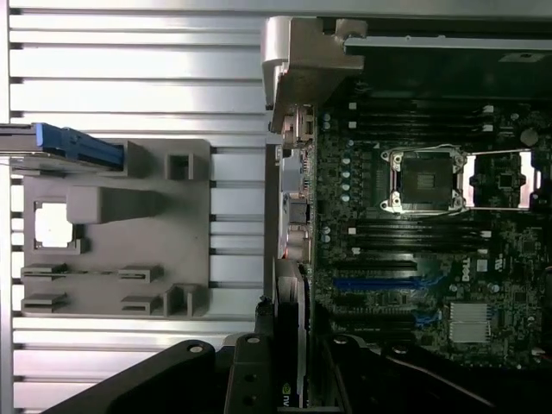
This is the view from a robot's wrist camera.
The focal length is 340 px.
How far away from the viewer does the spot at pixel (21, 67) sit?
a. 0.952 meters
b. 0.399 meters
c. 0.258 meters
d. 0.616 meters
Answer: b
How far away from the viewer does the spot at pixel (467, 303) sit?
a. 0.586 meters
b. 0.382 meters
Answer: b
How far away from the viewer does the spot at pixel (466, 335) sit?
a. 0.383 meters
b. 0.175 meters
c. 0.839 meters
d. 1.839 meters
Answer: a
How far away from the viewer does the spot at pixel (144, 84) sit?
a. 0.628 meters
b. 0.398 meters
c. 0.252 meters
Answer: b
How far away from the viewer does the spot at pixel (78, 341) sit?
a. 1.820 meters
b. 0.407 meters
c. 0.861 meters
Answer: b
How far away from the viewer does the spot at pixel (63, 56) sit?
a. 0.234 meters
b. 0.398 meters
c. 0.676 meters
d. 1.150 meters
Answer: b
